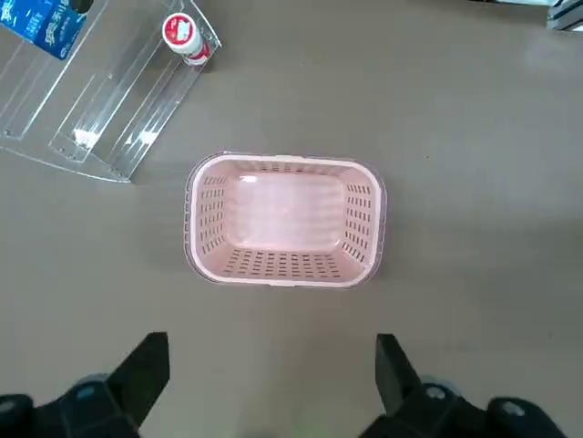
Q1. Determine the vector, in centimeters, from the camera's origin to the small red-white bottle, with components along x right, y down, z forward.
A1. -17.6, -29.7, 54.9

